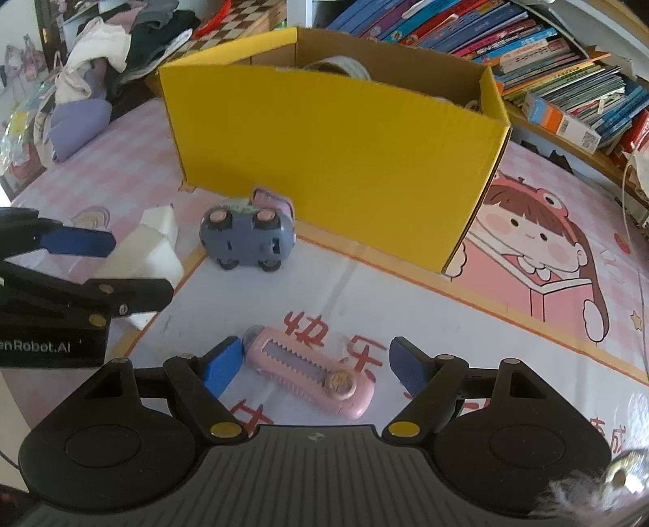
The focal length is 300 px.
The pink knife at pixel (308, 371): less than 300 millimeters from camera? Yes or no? yes
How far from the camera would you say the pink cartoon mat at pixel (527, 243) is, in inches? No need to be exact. About 9 inches.
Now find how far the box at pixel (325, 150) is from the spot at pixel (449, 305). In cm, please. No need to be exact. Somewhere around 13 centimeters.
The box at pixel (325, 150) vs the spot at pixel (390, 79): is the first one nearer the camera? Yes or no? yes
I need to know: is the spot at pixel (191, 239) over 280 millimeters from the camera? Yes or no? no
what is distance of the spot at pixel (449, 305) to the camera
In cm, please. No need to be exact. Around 19 centimeters.
